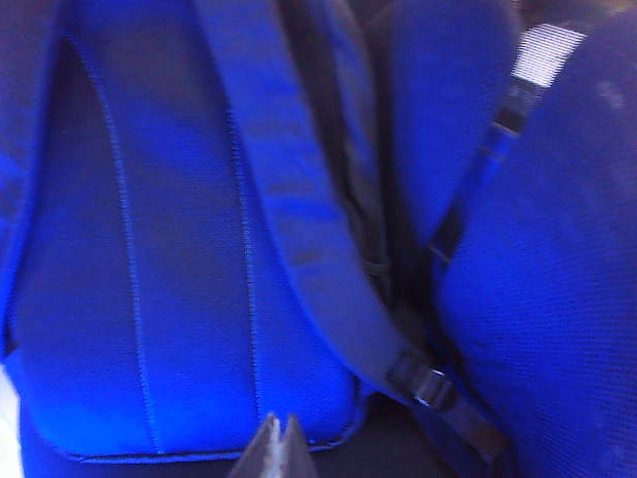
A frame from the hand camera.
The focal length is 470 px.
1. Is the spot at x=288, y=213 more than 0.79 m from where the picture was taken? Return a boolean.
false
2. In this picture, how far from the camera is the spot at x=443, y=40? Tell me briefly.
0.333 m or so.
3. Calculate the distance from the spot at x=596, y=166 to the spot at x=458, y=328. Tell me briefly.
Best guess: 0.187 m.
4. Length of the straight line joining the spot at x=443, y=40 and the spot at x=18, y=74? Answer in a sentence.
I get 0.310 m.
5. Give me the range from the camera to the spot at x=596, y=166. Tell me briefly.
Depth: 0.268 m.
